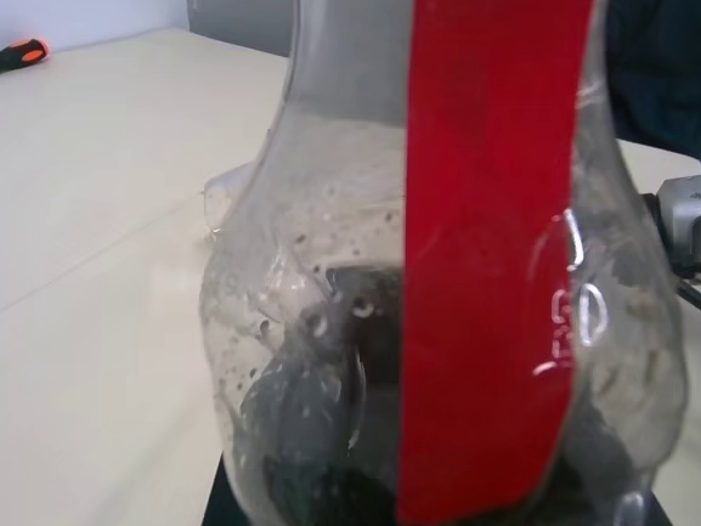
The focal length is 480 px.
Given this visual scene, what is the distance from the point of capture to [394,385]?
78 mm

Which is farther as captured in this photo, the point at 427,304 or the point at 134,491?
the point at 134,491

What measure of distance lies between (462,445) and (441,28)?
8.8 cm

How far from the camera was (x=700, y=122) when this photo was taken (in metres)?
0.821

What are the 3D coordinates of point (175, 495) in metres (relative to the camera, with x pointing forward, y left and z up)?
(0.198, 0.073, -0.096)

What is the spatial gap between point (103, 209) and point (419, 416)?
0.357 meters

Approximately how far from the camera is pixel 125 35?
0.737m

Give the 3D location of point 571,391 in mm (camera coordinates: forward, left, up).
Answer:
(88, -41, -24)

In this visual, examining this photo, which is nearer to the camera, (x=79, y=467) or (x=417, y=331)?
(x=417, y=331)

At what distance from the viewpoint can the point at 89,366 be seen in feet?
0.806

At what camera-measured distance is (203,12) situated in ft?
2.638

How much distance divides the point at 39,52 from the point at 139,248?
43.9 cm

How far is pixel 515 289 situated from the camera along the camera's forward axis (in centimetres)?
9.5

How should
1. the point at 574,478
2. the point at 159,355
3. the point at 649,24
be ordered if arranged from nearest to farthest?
the point at 574,478, the point at 159,355, the point at 649,24

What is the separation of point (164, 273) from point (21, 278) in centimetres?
8.4

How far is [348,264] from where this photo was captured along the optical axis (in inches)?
5.05

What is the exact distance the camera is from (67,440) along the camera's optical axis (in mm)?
213

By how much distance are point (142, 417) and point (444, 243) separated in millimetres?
187

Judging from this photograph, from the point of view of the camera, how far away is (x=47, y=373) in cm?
24.0

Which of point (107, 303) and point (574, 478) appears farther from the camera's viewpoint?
point (107, 303)

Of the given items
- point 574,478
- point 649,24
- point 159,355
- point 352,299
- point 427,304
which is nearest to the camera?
point 574,478

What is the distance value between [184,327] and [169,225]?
0.108 metres

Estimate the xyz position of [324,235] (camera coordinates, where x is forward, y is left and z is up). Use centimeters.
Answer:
(14.9, 0.8, 0.9)
